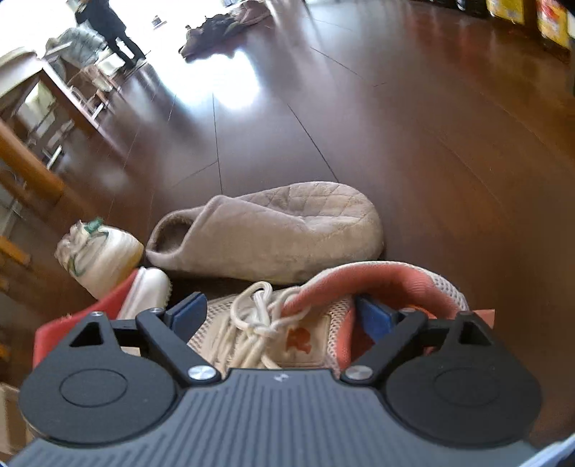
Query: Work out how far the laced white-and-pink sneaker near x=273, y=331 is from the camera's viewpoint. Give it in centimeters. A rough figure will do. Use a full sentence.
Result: Measured from the camera, the laced white-and-pink sneaker near x=273, y=331 is 11 centimeters away.
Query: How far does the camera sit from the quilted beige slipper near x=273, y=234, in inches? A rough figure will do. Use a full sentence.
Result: Along the camera's viewing axis, the quilted beige slipper near x=273, y=234 is 8 inches out.
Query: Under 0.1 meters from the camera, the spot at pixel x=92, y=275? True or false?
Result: false
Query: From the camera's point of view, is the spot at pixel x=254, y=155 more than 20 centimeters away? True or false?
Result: true
